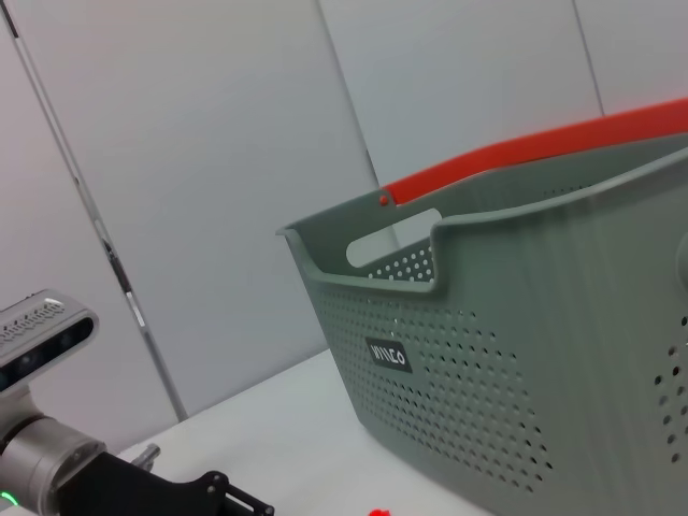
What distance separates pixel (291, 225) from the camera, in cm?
approx. 58.9 cm
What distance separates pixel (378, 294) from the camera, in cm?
approx. 41.2 cm
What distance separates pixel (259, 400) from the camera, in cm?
approx. 78.3 cm
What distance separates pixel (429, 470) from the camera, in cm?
approx. 46.8 cm
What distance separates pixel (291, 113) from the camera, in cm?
approx. 85.6 cm
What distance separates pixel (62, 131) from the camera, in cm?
approx. 75.2 cm
